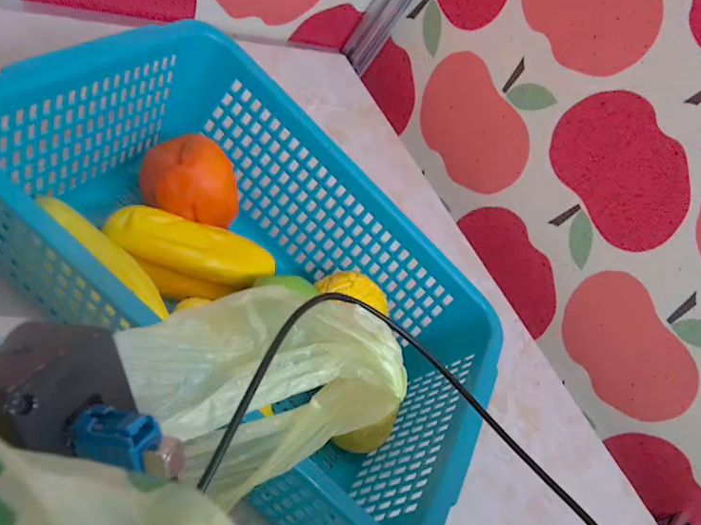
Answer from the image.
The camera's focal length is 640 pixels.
What's the depth of the spot at column 658, row 437 in this frame, in metres?
Answer: 0.754
What's the depth of the spot at column 343, row 249 in this frame, in metres?
Answer: 0.556
What's the depth of the spot at column 201, row 292 in this frame, in metres?
Answer: 0.480
What's the depth of the spot at column 543, row 436 in this frame, in metres?
Answer: 0.668
What's the depth of the spot at column 176, row 284 in this frame, in metres?
Answer: 0.473
What's the depth of the spot at column 629, row 113 in this frame, in metres?
Answer: 0.732
How far is the spot at column 440, row 343 from where the picture was taken, in metres?
Answer: 0.550
How distant is the spot at column 629, row 113 from the spot at column 440, row 343, in metres?
Answer: 0.381
